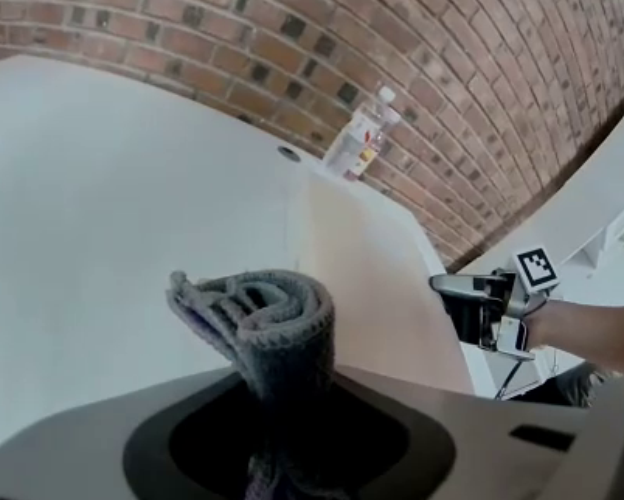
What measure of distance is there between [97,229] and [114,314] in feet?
0.301

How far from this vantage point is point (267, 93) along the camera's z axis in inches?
18.42

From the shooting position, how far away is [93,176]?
0.646 ft

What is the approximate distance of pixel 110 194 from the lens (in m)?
0.199

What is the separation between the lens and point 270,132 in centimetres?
53.8

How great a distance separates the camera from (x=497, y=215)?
0.913m

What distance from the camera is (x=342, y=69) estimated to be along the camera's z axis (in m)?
0.451

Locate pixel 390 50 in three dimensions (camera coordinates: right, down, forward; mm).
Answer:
(186, -445, 427)

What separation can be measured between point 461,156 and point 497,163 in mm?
182

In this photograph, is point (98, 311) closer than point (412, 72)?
Yes

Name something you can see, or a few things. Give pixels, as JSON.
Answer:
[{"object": "grey cloth", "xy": [264, 319]}]

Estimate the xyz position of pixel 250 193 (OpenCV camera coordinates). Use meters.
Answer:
(-0.092, -0.086, 0.340)

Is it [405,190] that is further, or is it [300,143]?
[405,190]

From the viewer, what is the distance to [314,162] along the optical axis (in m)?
0.557

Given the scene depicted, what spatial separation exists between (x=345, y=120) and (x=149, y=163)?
465 mm

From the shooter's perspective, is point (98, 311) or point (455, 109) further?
point (455, 109)

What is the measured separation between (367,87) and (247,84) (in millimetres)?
276

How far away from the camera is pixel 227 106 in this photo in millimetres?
469
